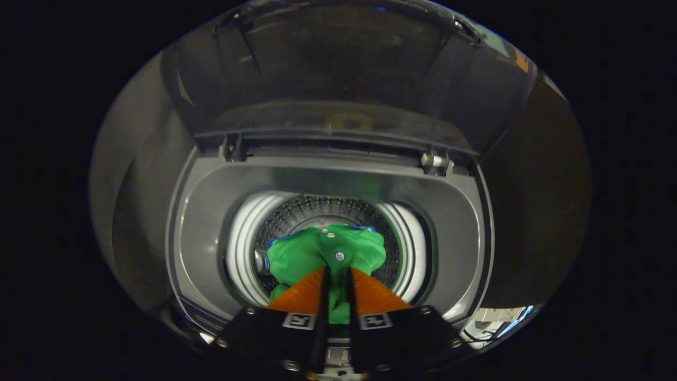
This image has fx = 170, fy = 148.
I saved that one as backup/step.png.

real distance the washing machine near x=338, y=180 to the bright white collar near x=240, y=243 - 16.8 cm
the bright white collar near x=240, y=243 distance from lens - 20.4 cm
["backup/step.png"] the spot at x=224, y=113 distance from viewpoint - 12.3 cm
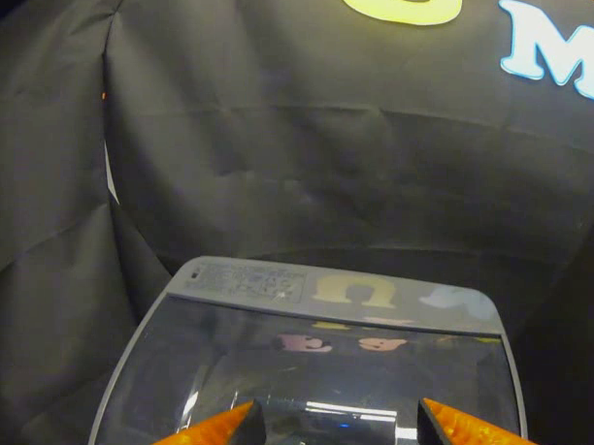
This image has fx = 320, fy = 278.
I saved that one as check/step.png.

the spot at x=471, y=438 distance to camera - 7.6 cm
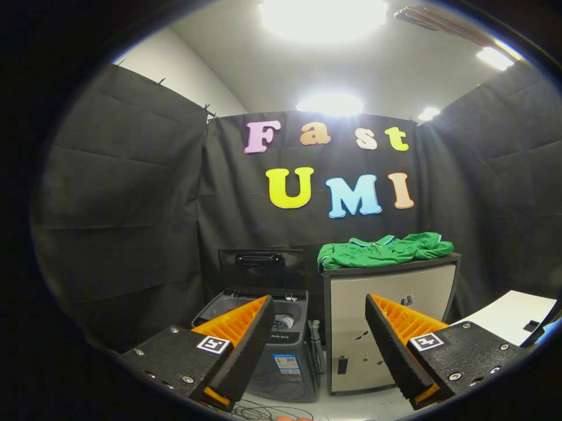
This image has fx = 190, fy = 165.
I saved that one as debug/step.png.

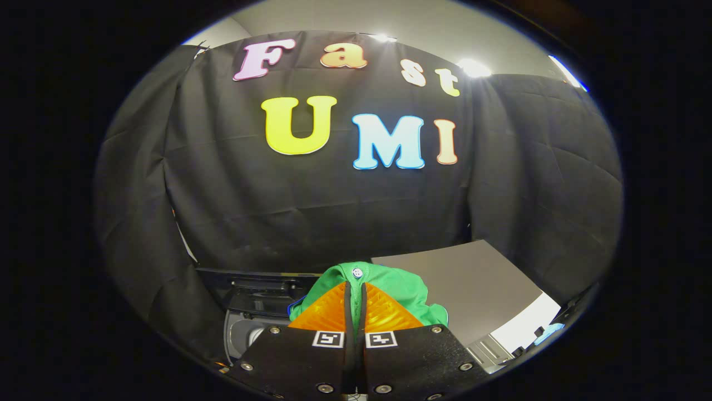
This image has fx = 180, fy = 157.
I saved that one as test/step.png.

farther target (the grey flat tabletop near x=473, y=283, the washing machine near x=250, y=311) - the washing machine
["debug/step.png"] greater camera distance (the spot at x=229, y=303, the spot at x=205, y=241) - the spot at x=205, y=241
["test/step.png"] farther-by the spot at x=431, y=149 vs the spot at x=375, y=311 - 80.4 cm
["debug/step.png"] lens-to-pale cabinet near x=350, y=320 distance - 38.3 cm
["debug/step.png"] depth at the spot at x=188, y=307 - 88.1 cm
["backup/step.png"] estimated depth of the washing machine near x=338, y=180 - 18.2 cm
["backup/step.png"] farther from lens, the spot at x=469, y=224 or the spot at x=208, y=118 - the spot at x=469, y=224
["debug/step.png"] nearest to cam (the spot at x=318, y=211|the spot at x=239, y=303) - the spot at x=239, y=303
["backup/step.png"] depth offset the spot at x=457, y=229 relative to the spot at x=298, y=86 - 6.6 cm
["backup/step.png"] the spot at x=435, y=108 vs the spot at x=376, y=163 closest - the spot at x=435, y=108
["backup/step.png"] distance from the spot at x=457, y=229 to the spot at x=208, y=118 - 32.4 cm
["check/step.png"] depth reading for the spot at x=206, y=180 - 49.9 cm
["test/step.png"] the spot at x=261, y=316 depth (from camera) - 38.0 cm
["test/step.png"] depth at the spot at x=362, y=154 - 83.3 cm
